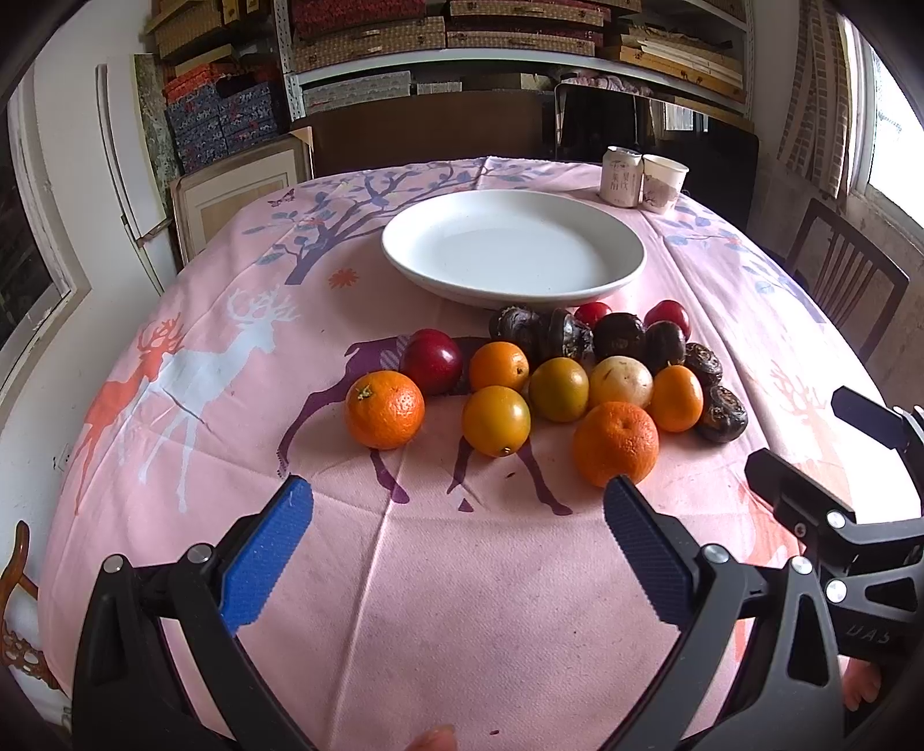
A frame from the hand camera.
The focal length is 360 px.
- Rotate this picture by 180°. Which side is the paper cup near column 665, row 175 on relative to the big orange near column 383, row 402, left or right?
- Left
- Reading the scene left to right like a line of text, which comes first, the paper cup near column 665, row 175 or the big orange near column 383, row 402?
- The big orange
